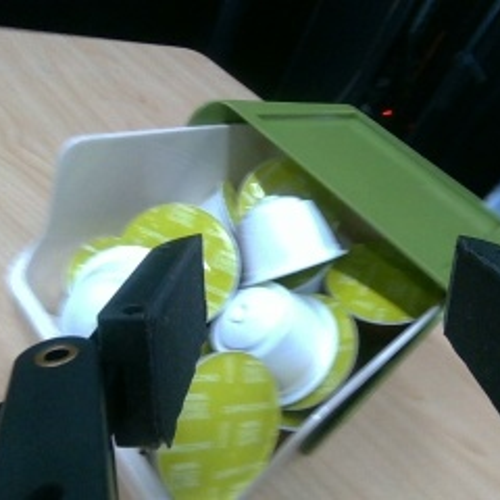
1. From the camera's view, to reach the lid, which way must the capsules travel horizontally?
Right.
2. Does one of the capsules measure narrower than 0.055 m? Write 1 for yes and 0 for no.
1
